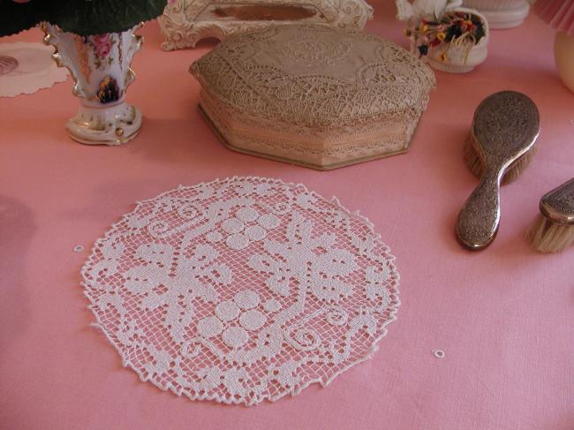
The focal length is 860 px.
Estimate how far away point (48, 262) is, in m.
0.770
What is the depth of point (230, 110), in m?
0.886
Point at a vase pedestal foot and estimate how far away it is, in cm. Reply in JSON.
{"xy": [105, 124], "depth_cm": 90.9}
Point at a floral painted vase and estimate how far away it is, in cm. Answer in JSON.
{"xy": [99, 83], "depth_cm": 88.1}
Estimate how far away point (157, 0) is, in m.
0.800
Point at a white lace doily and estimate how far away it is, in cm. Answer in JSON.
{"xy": [241, 289], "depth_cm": 75.2}
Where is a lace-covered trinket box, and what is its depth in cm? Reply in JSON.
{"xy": [313, 95], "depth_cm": 87.1}
